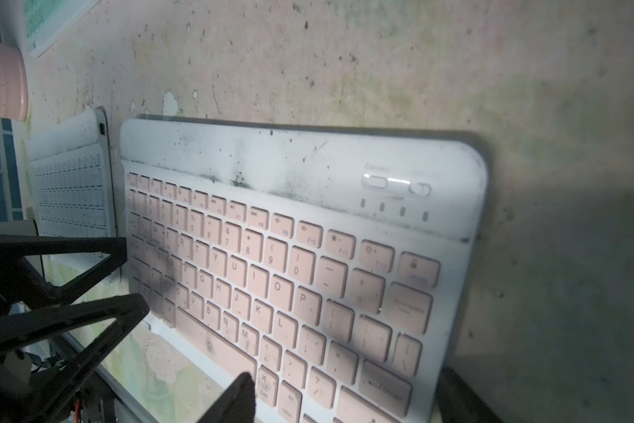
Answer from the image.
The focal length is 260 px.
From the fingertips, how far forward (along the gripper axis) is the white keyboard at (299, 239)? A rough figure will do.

4 cm

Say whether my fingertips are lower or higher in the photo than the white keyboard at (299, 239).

lower

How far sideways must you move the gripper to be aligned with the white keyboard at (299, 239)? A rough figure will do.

left: 2 cm

